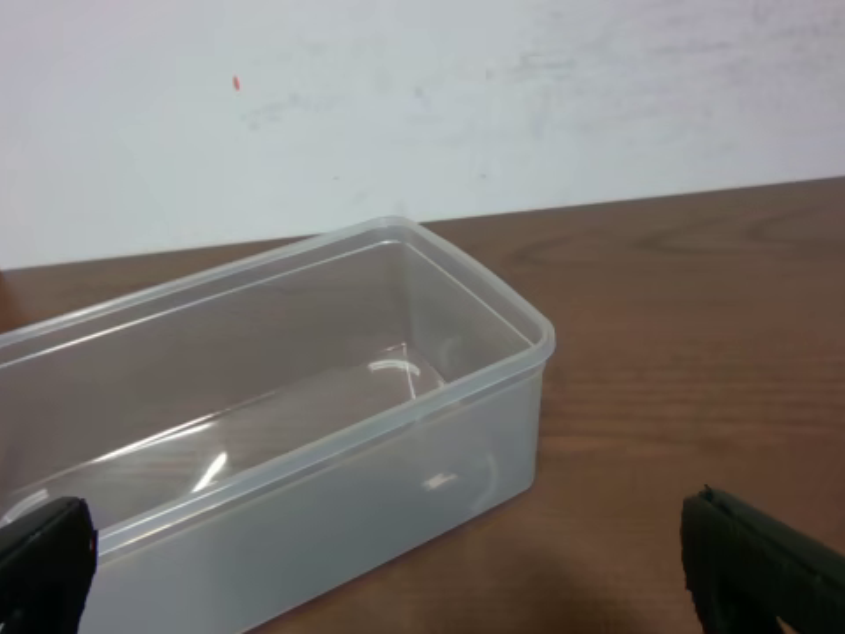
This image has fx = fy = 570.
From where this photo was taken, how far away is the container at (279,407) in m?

The distance from the camera to the container is 0.392 m.

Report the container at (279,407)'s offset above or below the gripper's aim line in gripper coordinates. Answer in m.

For the arm to point straight at the container at (279,407), its up/down shift in gripper coordinates is 0.156 m down.

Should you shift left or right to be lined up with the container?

The container is positioned to the gripper's left.

